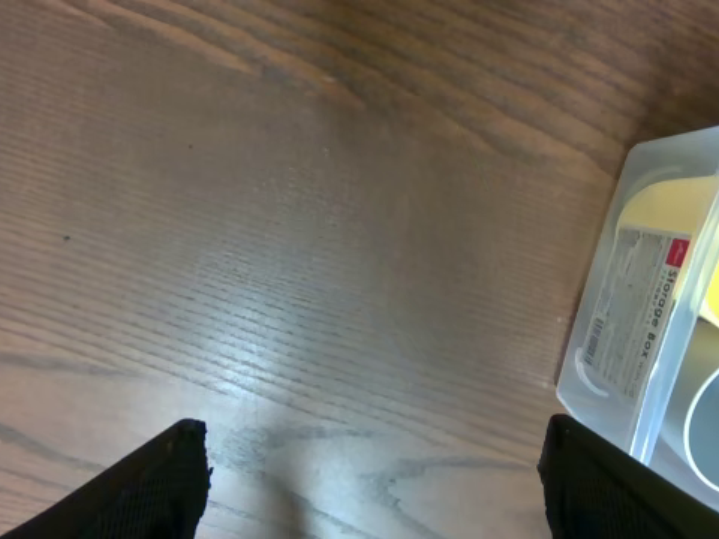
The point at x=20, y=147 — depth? 25.6 centimetres
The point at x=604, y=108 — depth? 27.2 centimetres
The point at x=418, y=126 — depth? 26.8 centimetres
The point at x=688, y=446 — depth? 21.4 centimetres
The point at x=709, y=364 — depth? 21.4 centimetres
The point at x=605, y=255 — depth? 27.5 centimetres
